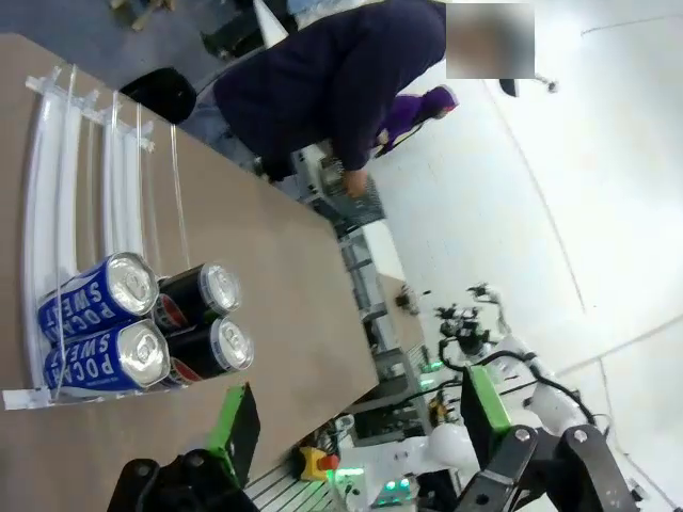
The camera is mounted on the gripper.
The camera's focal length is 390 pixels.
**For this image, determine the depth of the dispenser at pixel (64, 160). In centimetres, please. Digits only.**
36.3

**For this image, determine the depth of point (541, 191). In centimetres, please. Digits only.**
378.2

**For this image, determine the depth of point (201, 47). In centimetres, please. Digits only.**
274.8

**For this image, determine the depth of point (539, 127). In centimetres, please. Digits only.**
381.9

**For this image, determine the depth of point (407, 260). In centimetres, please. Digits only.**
428.5

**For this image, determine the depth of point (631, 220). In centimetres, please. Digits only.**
337.5

